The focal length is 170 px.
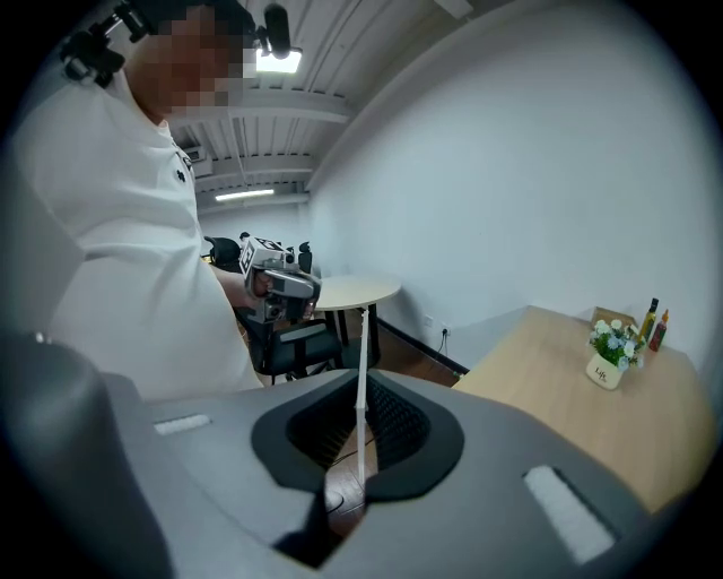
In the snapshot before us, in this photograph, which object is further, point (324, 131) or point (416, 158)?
point (324, 131)

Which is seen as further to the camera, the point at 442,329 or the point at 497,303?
the point at 442,329

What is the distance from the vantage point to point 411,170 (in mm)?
1253

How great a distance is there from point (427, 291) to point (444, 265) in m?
0.30

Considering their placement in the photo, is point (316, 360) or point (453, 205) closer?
point (316, 360)

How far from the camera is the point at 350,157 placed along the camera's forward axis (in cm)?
201.0

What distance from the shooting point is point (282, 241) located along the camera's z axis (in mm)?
4716

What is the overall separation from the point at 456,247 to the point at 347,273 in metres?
2.05

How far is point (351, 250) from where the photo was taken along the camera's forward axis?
255.9 cm

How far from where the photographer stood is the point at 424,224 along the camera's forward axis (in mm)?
1305

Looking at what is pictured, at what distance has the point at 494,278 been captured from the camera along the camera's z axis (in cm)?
90.7

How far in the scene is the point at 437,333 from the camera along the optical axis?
1.42m

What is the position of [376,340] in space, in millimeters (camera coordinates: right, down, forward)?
(134, 536, 1654)

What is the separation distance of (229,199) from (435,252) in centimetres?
495.2

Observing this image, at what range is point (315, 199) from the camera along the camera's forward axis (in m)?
3.70

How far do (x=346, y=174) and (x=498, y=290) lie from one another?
238.1 centimetres

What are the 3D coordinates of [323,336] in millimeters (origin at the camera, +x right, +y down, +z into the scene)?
(-260, 324, 1083)

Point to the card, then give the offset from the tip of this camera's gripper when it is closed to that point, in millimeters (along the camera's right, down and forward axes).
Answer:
[262, 253], offset (-176, -114, 175)
